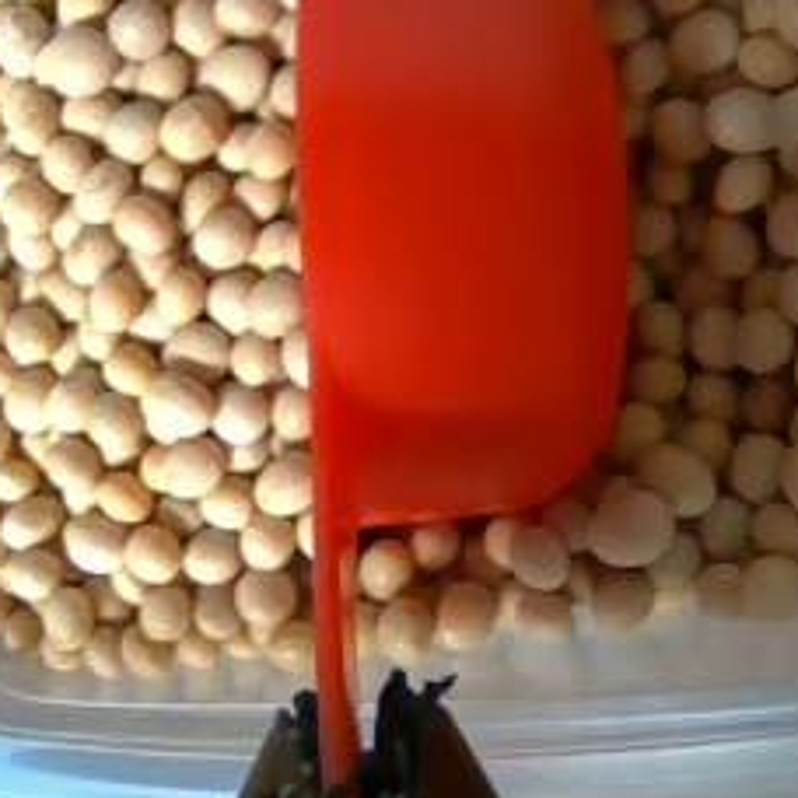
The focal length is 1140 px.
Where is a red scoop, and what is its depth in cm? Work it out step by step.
Position in the image: (460, 103)
Opposite edges: (313, 357), (624, 346)
Size in the image = √((624 − 313)² + (357 − 346)²) = 311 px
True size ≈ 2.9 cm
Distance from the camera = focal length × true size / size in the image = 1140 × 2.9 / 311 = 10.6 cm
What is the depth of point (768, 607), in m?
0.11
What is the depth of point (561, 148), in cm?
10.0
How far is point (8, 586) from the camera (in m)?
0.14
